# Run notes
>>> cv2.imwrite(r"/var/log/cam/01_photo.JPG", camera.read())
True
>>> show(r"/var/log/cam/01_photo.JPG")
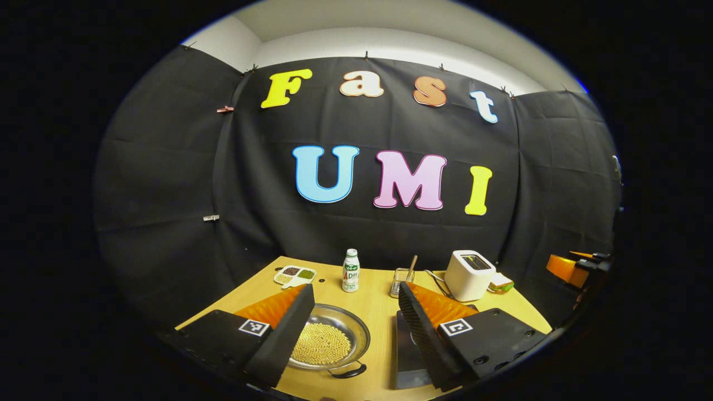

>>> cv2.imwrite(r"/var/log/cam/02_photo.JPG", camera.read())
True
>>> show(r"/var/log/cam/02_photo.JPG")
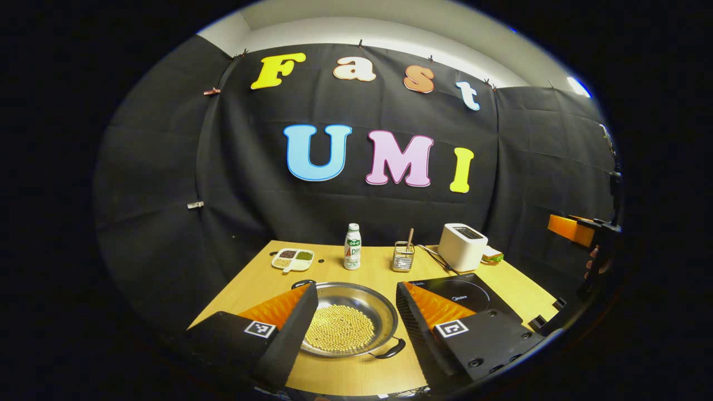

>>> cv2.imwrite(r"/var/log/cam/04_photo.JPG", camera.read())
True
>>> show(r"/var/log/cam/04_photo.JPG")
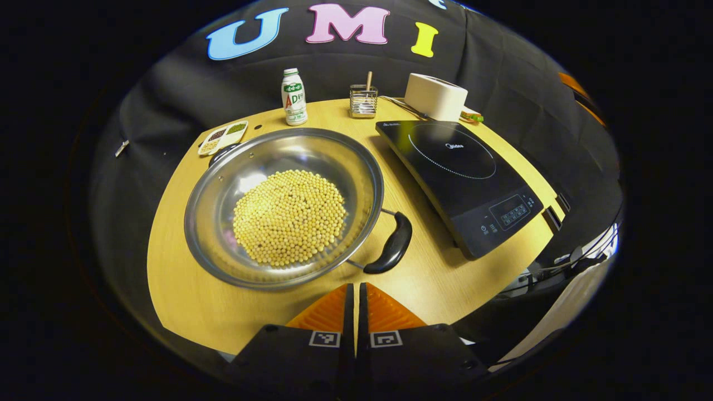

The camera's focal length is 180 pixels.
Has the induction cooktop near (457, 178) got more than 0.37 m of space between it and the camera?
no

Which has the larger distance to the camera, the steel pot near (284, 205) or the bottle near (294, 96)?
the bottle

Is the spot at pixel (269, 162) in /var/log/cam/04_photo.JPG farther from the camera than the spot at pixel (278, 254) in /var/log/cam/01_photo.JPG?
no

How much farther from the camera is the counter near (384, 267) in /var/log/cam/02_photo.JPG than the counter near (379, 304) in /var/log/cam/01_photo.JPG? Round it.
0.13 m

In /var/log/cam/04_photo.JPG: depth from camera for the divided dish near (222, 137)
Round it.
0.40 m

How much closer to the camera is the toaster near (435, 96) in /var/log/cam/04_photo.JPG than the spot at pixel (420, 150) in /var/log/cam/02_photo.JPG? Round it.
0.45 m

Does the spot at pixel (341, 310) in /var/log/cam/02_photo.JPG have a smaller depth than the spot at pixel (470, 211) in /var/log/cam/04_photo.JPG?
no

